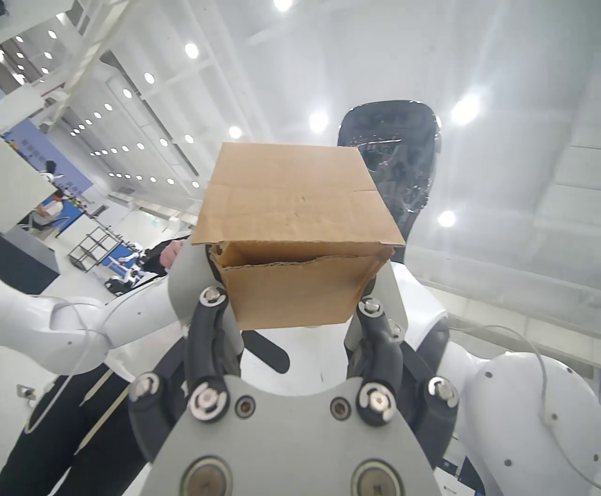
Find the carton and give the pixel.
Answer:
[293, 226]

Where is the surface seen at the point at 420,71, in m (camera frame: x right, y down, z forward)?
(3.367, -4.713, 5.578)

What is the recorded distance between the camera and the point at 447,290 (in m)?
8.25

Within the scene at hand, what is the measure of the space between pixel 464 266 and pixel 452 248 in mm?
715

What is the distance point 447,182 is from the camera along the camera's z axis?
6791mm

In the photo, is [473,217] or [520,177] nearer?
[520,177]

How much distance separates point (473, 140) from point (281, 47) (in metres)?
5.86

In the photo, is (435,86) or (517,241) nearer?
(435,86)

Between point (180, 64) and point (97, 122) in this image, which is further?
point (97, 122)

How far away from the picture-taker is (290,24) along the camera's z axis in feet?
17.68

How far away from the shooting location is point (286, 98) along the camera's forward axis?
693.5cm

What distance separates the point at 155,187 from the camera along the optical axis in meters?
9.48

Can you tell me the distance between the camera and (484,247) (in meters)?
7.27

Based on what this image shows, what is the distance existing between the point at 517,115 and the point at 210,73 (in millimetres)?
8598

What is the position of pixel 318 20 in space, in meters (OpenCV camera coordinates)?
(0.622, -5.719, 5.216)

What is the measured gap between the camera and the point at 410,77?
5.75m

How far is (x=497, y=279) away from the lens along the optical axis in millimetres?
7207

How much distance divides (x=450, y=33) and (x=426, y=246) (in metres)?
6.14
